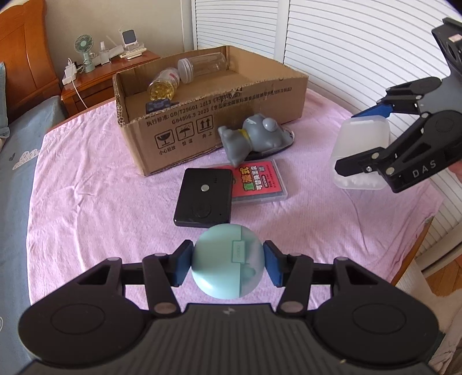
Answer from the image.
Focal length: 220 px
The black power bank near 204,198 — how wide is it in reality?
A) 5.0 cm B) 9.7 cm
A)
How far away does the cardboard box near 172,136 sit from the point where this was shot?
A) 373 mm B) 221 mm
B)
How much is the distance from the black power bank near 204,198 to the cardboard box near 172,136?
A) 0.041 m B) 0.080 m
B)
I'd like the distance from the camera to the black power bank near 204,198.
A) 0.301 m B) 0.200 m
B)
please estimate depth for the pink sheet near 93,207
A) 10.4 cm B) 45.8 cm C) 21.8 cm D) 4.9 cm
C)
